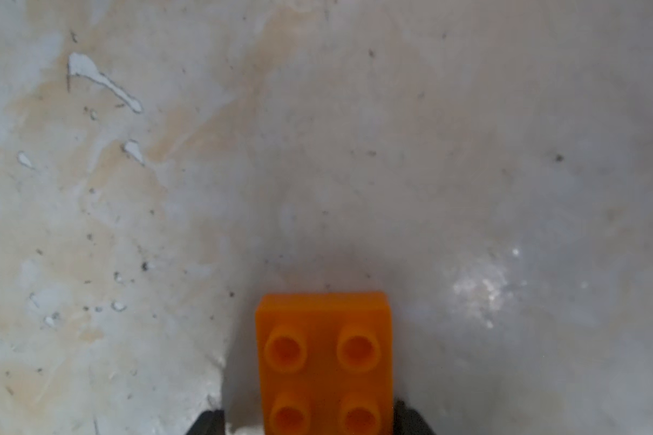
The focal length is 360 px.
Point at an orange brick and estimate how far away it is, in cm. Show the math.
Location: (322, 336)
Edge pixels: (264, 426), (392, 423)
Apparent size = √((392 − 264)² + (426 − 423)²) = 128 px
True size ≈ 2.9 cm
Distance from the camera = focal length × true size / apparent size = 360 × 2.9 / 128 = 8.2 cm
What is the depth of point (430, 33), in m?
0.078
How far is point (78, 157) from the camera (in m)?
0.091
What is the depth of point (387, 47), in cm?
7.9
